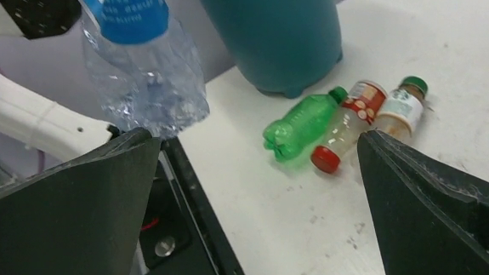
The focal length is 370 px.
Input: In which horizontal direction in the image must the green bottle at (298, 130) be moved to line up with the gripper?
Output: left
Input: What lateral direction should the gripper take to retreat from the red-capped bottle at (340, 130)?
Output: left
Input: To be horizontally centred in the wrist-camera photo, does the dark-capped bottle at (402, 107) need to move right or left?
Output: left
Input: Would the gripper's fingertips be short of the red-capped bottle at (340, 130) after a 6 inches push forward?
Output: Yes.
